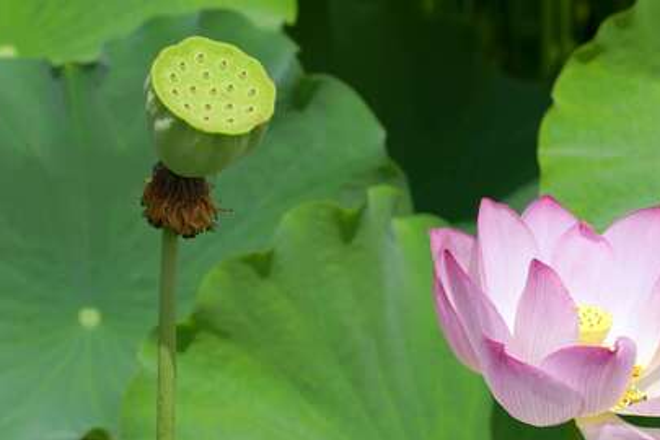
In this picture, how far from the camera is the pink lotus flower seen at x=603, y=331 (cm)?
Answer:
Approximately 166.0 centimeters.
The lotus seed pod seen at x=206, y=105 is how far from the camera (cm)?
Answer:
Approximately 145.0 centimeters.
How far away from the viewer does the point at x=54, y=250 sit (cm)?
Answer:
Approximately 213.3 centimeters.
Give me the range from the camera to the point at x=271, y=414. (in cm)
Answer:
Approximately 188.0 centimeters.
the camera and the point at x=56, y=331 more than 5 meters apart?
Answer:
No.
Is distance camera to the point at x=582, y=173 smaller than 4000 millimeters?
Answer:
Yes.
